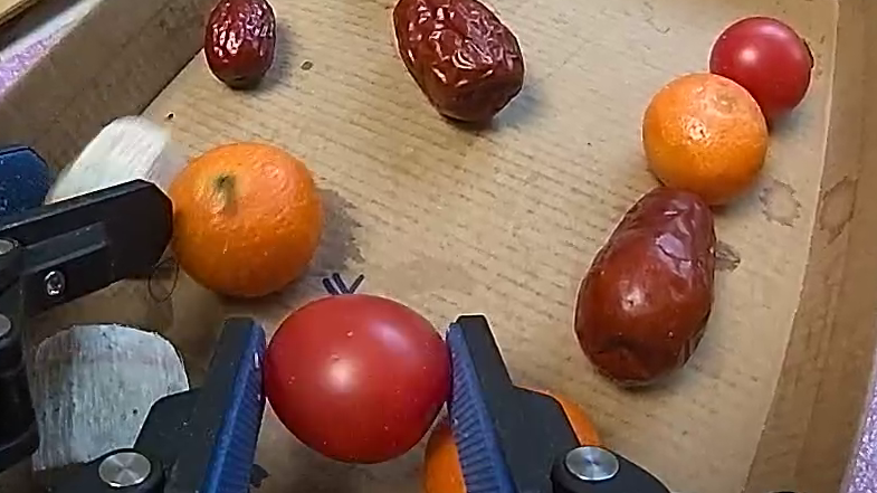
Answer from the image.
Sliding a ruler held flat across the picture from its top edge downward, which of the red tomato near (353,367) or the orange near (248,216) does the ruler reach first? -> the orange
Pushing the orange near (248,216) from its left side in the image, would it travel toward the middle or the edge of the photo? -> the middle
